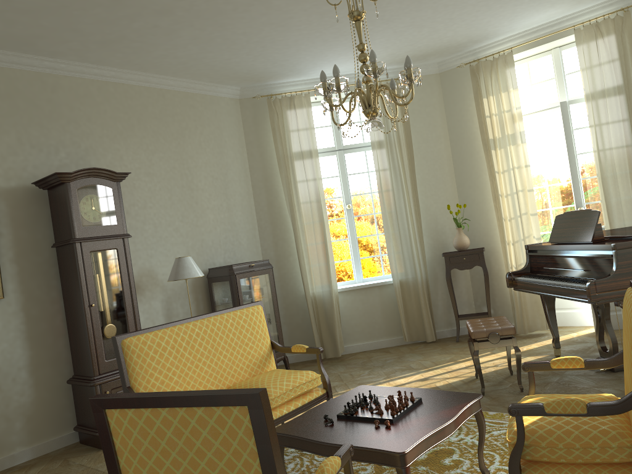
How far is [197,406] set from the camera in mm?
1690

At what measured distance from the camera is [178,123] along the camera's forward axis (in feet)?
20.8

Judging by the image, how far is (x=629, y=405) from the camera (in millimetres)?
2114

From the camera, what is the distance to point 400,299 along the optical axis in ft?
23.2

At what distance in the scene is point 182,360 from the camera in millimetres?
3780

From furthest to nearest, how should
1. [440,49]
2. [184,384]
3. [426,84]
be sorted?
[426,84] > [440,49] > [184,384]

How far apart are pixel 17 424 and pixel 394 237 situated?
460 centimetres

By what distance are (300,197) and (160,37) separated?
2639 millimetres

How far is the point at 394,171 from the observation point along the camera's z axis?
23.2 feet

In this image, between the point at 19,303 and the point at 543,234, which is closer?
the point at 19,303

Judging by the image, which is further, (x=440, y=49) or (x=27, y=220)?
(x=440, y=49)

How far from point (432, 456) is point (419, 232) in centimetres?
388

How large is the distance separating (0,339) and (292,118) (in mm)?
4106

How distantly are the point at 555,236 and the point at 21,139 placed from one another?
5022 mm

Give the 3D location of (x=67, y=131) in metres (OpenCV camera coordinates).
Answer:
(-2.43, -1.03, 5.35)

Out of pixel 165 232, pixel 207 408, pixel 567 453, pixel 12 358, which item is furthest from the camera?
pixel 165 232

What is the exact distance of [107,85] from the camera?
5.73m

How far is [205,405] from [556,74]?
21.1ft

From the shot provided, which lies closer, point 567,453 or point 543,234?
point 567,453

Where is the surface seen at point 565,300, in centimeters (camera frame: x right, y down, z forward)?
(310, 79, 681)

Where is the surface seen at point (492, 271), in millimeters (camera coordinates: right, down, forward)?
(2280, 451, 7081)

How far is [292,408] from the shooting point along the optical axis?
3768 mm

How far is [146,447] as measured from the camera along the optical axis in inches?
71.2
